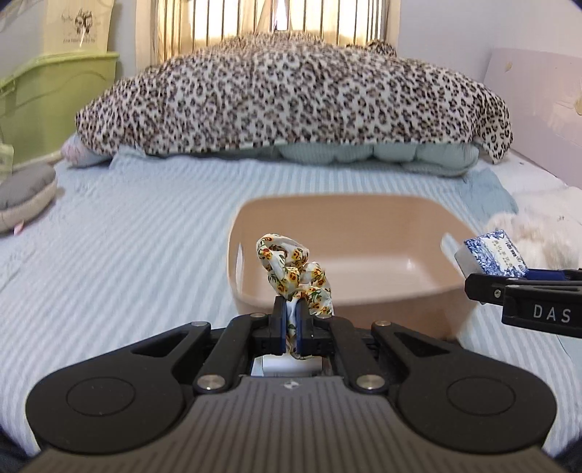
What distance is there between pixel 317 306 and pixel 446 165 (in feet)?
2.696

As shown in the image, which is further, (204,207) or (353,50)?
(353,50)

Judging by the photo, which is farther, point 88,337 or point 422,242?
point 422,242

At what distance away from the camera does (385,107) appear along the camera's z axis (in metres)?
0.647

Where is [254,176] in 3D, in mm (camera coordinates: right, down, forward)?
(-95, -152, 670)

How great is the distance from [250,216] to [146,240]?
21.6cm

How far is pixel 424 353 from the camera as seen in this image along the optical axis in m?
0.075

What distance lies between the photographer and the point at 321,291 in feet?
0.453

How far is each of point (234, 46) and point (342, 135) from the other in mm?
1006

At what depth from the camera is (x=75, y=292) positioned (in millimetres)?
307

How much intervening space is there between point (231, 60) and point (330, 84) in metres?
0.317

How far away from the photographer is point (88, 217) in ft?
1.541

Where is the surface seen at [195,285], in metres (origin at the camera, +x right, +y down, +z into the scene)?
(-0.132, 0.067, 0.352)

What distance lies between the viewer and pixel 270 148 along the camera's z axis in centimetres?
75.7

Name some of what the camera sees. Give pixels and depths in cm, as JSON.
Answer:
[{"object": "floral scrunchie", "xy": [295, 273], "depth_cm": 13.4}, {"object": "striped bedsheet", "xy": [127, 237], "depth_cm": 42.7}]

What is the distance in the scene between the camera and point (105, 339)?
0.258 metres

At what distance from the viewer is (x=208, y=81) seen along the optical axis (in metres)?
0.678

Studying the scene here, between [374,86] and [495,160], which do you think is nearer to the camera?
[374,86]
